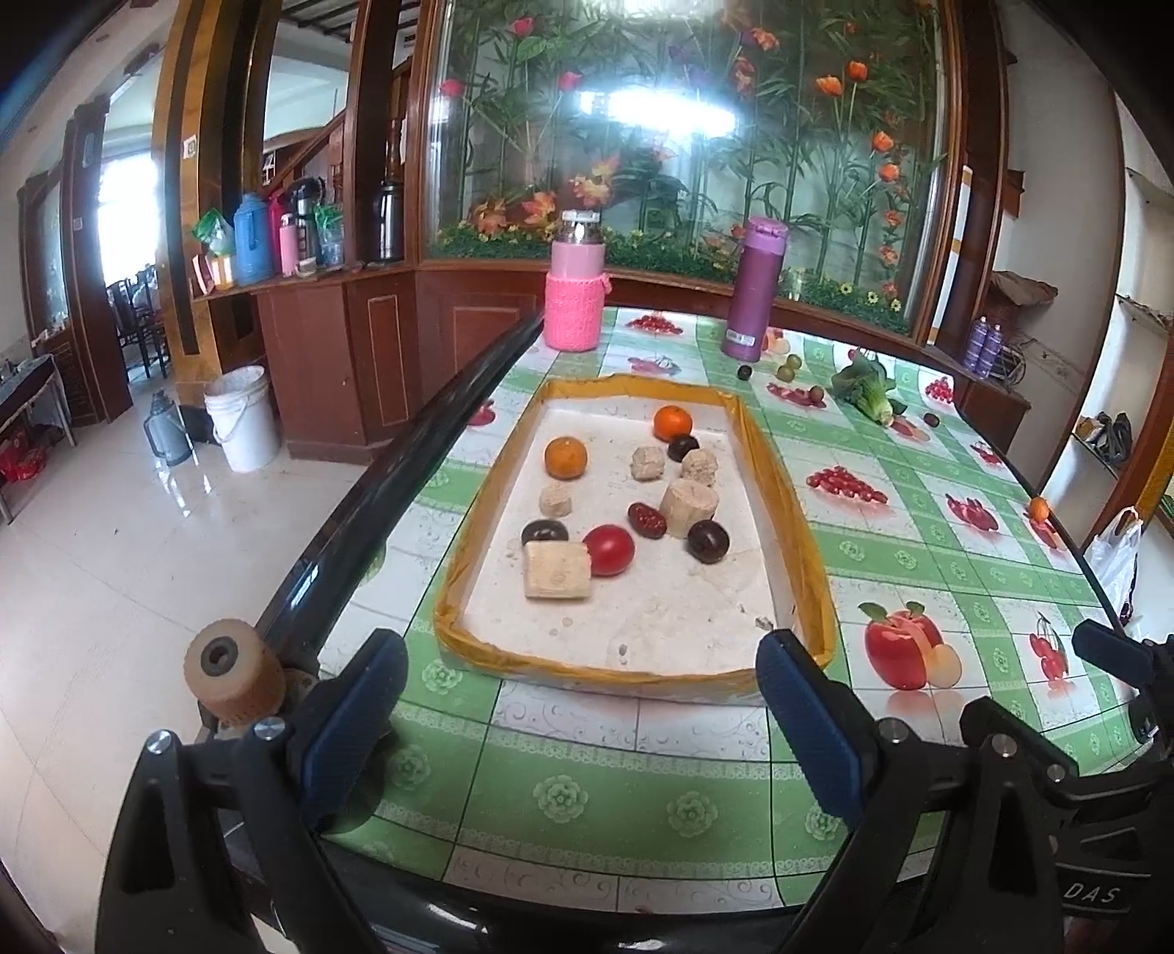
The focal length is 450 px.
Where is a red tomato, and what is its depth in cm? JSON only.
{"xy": [611, 549], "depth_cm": 25.6}
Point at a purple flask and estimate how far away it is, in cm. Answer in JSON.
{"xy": [756, 290], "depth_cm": 55.7}
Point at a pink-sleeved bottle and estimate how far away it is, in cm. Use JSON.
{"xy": [574, 294], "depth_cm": 51.6}
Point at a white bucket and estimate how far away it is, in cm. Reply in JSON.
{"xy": [243, 419], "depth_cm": 138.5}
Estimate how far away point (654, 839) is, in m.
0.149
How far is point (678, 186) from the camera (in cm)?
113.2
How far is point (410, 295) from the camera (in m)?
1.320
